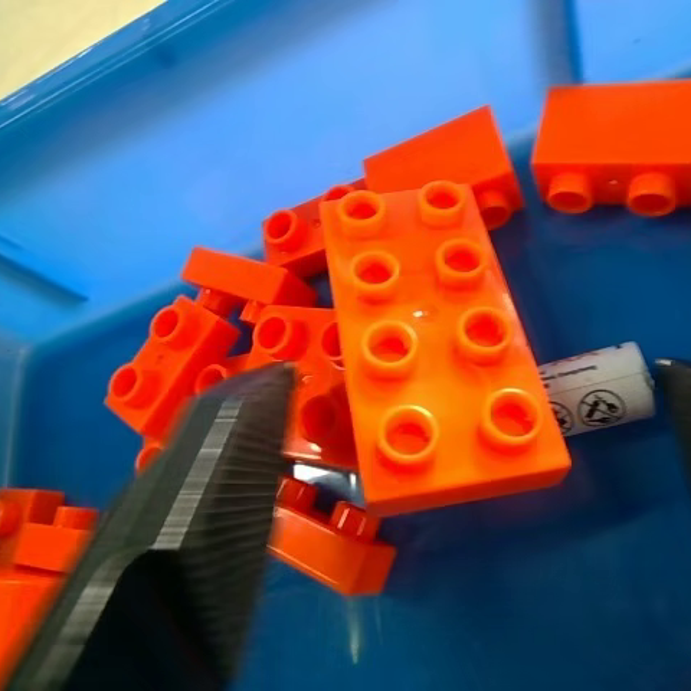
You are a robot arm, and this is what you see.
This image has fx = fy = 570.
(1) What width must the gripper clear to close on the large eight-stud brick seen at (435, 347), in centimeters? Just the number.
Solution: 2.9
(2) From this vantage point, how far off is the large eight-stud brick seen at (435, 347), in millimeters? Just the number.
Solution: 90
